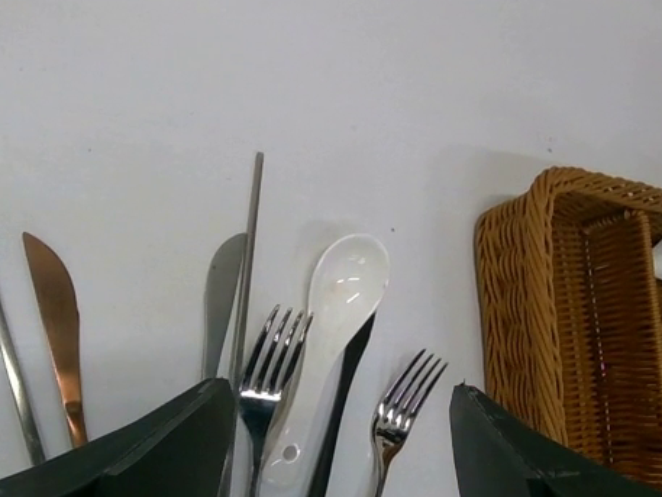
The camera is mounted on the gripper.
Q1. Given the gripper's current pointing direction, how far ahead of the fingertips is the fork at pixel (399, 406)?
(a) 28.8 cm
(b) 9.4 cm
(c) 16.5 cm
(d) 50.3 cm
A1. (b) 9.4 cm

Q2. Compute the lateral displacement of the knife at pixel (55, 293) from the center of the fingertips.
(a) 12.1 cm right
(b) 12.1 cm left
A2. (b) 12.1 cm left

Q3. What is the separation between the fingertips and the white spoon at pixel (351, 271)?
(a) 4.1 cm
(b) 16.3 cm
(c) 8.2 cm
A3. (b) 16.3 cm

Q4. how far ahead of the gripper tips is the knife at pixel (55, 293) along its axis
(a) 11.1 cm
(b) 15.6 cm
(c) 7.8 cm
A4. (c) 7.8 cm

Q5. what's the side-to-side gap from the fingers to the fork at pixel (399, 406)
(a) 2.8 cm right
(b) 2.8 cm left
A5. (a) 2.8 cm right

